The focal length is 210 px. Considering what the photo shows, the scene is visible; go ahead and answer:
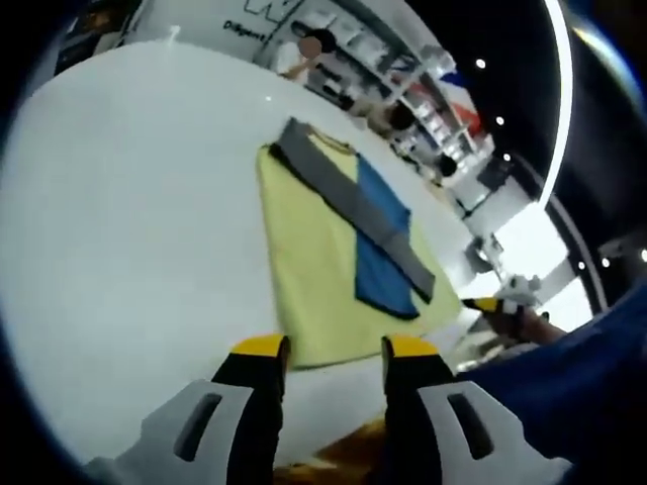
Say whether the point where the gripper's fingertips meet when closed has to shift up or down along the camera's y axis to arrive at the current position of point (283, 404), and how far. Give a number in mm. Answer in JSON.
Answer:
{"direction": "down", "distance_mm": 45}

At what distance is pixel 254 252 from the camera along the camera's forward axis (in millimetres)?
157

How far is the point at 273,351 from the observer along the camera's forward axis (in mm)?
86

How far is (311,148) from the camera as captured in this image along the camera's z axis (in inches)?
14.00

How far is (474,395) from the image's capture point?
0.048 metres

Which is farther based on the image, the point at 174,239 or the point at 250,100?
the point at 250,100

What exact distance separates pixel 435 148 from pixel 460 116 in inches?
40.51

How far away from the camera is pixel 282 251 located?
17.5cm

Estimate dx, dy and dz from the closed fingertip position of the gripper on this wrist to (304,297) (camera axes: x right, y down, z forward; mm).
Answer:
(-16, -9, 36)

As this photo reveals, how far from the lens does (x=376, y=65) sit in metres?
2.308

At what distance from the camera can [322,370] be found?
0.129 meters

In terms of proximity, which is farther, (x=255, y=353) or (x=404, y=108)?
(x=404, y=108)

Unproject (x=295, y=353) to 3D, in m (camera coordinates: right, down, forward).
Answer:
(-0.022, 0.072, 0.126)

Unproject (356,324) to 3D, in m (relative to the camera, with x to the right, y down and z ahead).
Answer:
(0.024, 0.070, 0.174)

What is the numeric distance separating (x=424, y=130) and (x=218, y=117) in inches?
158.09

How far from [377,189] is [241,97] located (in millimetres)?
353

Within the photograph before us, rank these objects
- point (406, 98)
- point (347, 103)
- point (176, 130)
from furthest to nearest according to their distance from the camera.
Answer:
1. point (406, 98)
2. point (347, 103)
3. point (176, 130)

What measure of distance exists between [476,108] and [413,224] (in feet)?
15.814

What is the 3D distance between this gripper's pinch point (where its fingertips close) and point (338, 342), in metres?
0.039

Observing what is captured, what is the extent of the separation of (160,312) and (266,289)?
7.6 centimetres

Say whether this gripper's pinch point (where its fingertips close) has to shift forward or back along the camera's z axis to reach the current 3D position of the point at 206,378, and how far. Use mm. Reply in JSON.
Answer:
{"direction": "back", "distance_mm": 41}

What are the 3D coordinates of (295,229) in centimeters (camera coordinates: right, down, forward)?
(-3.1, -1.2, 20.2)

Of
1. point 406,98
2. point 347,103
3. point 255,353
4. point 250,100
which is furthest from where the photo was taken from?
point 406,98

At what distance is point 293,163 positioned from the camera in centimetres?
26.9

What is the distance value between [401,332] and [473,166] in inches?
221.39

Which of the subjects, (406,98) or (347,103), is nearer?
(347,103)

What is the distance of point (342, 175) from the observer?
1.180 ft
